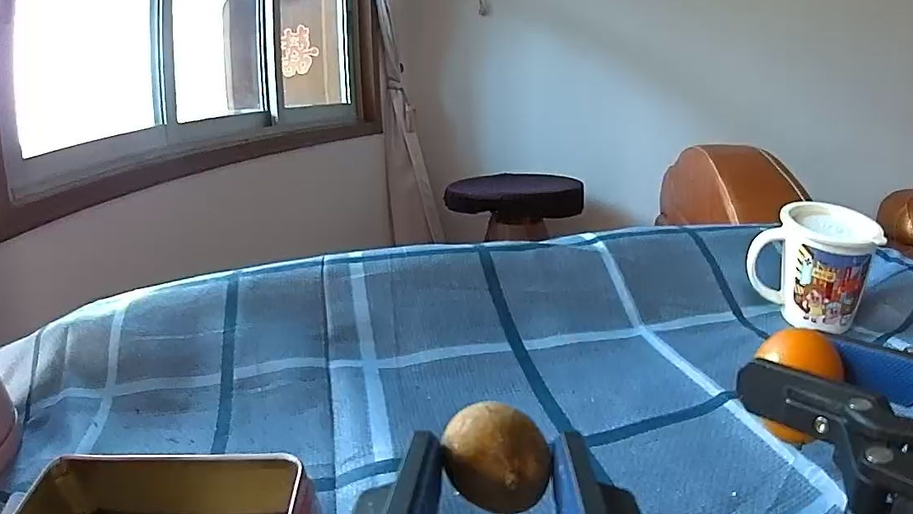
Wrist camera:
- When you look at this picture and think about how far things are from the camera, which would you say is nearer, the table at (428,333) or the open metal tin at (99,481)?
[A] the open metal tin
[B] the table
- [A] the open metal tin
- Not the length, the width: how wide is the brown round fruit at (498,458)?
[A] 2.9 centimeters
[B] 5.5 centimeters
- [A] 2.9 centimeters
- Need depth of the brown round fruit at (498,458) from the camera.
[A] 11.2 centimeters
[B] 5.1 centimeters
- [A] 11.2 centimeters
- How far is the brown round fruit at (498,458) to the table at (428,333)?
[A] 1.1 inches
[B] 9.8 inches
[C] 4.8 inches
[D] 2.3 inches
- [B] 9.8 inches
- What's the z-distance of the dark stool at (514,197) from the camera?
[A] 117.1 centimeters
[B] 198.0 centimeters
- [B] 198.0 centimeters
